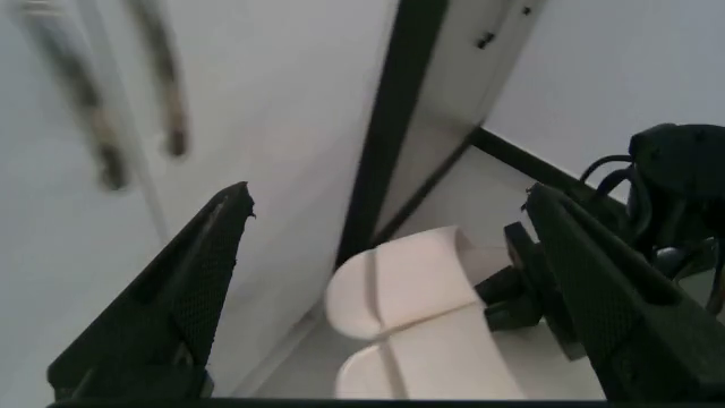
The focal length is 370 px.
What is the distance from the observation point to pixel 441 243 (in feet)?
1.155

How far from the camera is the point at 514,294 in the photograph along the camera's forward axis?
0.315 m

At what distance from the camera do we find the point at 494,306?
320 mm
